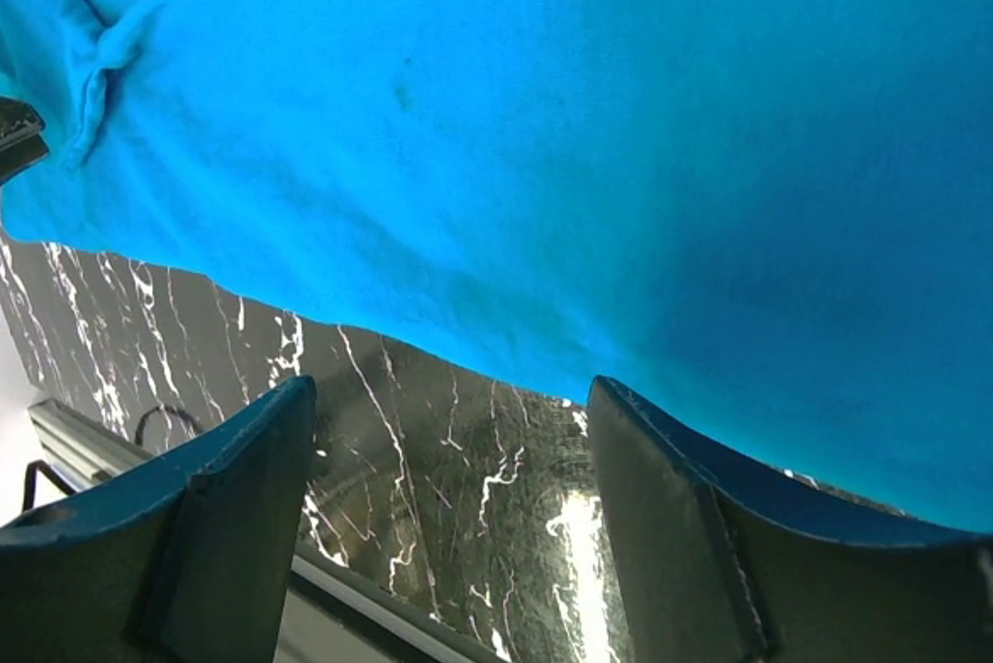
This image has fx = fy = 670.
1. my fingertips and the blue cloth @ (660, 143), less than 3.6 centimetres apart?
nope
